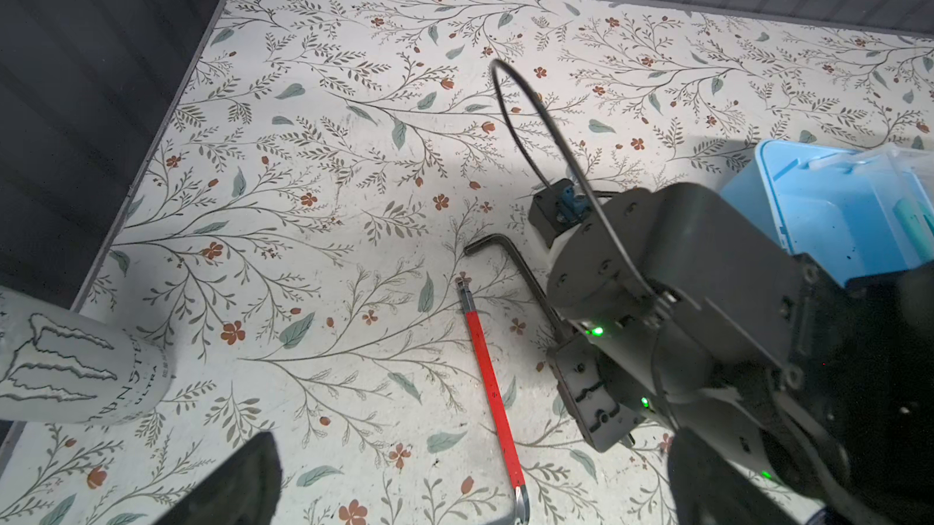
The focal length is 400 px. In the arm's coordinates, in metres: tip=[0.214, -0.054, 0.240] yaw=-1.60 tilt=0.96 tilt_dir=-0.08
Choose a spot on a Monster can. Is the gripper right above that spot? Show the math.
Monster can: at (10, 358)
Where the gripper would land: (446, 457)
Error right in the image: about -0.211 m
Error up in the image: about 0.041 m
Image right, in the arm's axes = (cos(yaw), sin(yaw)) = (cos(-1.60), sin(-1.60)) = (-0.029, -1.000)
Image up, in the arm's axes = (-sin(yaw), cos(yaw)) = (1.000, -0.029)
Move = error right * image right + error up * image up = -0.211 * (-0.029, -1.000) + 0.041 * (1.000, -0.029) = (0.047, 0.210) m
Goal = tip + move = (0.214, -0.054) + (0.047, 0.210) = (0.261, 0.156) m
Length of the move = sqrt(0.047^2 + 0.210^2) = 0.215 m
Lined up (within 0.02 m)? 0.215 >= 0.02, so no
